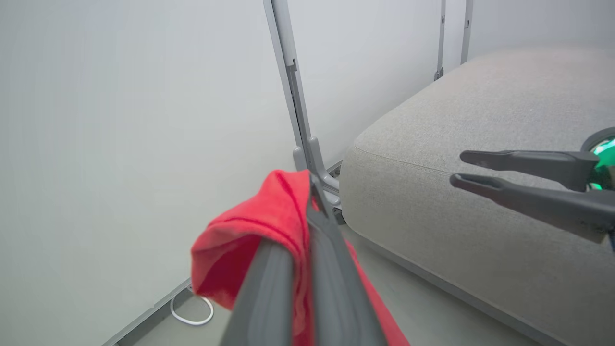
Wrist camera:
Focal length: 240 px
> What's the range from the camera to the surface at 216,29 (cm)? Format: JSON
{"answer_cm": 50.7}
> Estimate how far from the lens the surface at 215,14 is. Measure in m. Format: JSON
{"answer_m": 0.497}
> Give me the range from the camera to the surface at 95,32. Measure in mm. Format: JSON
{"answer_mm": 373}
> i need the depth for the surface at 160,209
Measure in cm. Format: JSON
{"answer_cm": 52.2}
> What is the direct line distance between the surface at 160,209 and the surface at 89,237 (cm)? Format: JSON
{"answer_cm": 13.2}
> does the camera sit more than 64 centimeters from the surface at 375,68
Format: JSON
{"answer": true}
